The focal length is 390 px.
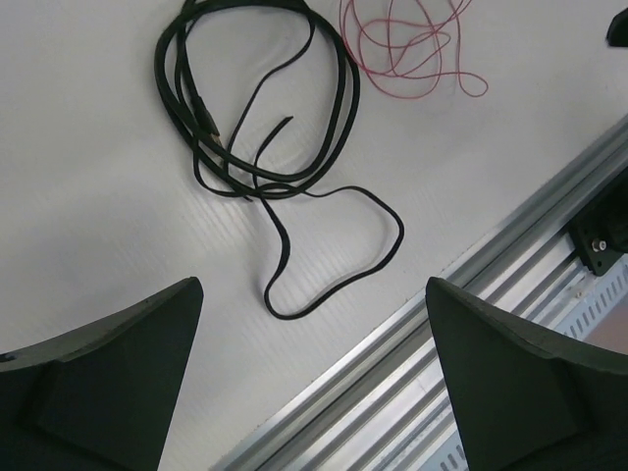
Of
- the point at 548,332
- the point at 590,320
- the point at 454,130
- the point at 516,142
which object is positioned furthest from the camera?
the point at 590,320

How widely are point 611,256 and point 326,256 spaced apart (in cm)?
32.7

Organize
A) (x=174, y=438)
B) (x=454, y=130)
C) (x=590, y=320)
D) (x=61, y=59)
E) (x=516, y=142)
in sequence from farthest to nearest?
(x=590, y=320)
(x=516, y=142)
(x=454, y=130)
(x=174, y=438)
(x=61, y=59)

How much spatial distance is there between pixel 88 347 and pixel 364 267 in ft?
0.79

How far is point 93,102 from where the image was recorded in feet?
0.77

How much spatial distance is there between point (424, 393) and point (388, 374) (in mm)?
42

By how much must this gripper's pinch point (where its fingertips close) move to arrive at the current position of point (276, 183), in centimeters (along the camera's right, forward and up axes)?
(-2.6, 11.4, 5.7)

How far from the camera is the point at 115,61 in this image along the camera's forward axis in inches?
9.31

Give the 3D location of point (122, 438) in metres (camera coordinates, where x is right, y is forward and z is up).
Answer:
(-0.046, 0.091, -0.047)

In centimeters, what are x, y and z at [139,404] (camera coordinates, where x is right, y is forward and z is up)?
(-4.6, 9.9, -4.2)

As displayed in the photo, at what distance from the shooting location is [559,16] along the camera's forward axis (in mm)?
375

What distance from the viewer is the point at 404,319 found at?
0.32 meters

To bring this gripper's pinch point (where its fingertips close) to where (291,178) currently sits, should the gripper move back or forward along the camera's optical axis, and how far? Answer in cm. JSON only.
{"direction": "forward", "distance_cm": 11.0}

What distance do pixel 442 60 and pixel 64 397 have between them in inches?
13.80

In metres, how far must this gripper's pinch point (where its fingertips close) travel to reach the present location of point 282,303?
0.14

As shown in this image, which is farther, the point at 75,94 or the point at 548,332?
the point at 75,94

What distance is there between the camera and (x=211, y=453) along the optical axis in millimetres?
267

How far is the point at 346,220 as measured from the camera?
0.978 ft

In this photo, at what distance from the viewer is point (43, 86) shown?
0.733 feet

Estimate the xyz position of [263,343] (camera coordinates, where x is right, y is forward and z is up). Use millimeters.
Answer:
(-38, 278, -74)

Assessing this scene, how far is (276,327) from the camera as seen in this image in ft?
0.92

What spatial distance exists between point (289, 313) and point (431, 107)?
0.678 feet

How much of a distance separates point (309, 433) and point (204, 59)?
0.921ft

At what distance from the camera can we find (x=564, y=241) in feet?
1.28

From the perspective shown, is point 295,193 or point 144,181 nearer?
point 144,181

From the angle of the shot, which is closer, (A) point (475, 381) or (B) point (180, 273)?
(A) point (475, 381)

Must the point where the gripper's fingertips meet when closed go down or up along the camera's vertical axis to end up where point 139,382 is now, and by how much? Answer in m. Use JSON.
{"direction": "down", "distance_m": 0.019}
